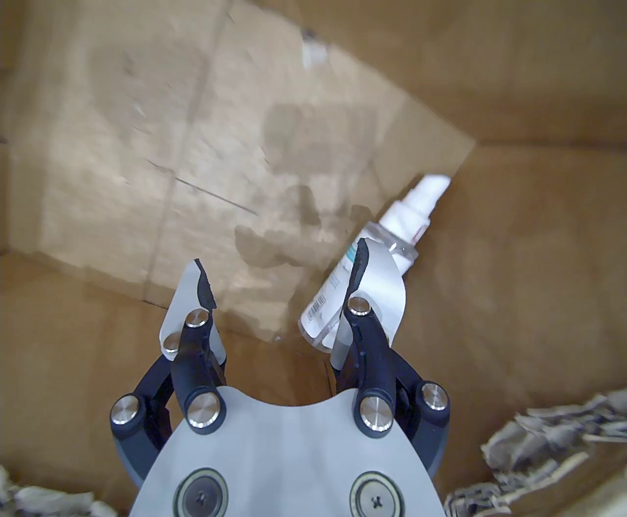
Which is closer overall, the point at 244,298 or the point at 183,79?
the point at 183,79

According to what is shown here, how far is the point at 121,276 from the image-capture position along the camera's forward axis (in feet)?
0.614

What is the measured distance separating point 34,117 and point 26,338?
0.484 ft

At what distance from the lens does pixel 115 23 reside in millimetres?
122

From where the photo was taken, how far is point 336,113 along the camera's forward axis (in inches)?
5.81

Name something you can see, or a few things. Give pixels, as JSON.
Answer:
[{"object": "spray bottle", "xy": [325, 303]}]

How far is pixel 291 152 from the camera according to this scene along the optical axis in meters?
0.156

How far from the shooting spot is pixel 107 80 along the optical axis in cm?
13.4

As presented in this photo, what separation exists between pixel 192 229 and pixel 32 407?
5.49 inches

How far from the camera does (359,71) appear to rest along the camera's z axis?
140 millimetres

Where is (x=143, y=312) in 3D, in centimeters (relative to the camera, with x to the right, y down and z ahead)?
(-12.6, 4.8, 19.8)

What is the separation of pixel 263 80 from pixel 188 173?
7.6 cm

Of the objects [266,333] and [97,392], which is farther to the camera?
[266,333]

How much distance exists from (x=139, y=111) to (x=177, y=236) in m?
0.083

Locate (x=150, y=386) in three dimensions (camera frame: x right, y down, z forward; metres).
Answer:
(-0.046, 0.042, 0.076)

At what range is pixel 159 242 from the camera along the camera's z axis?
176mm

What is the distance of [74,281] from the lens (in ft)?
0.618

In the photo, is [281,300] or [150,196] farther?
[281,300]
